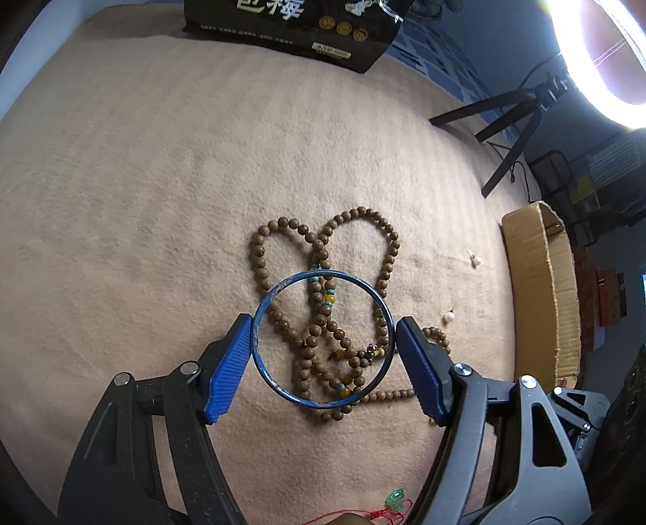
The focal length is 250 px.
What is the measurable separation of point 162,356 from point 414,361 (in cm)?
12.2

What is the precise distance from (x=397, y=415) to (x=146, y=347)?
16.4 centimetres

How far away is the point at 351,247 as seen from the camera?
0.543ft

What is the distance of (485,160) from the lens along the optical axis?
1.018 ft

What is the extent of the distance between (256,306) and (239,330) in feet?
0.110

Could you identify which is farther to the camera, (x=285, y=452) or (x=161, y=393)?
(x=285, y=452)

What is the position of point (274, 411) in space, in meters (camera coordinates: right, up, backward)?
(-0.027, -0.087, -0.117)

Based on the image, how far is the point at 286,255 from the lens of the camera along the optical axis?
147 mm

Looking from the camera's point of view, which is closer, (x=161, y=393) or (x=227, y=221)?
(x=161, y=393)

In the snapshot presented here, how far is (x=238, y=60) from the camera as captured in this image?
0.178 metres

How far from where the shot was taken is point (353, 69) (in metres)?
0.239

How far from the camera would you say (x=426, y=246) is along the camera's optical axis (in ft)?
0.637

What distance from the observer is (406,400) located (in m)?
0.148

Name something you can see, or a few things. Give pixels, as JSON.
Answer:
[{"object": "blue bangle", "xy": [259, 323]}, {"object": "looped brown wooden bead necklace", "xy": [355, 214]}]

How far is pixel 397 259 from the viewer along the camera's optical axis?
0.178 meters

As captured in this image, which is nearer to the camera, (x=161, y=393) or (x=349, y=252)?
(x=161, y=393)

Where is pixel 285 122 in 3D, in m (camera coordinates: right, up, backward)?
(-0.030, 0.104, -0.175)

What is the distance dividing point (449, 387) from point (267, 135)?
0.605 ft
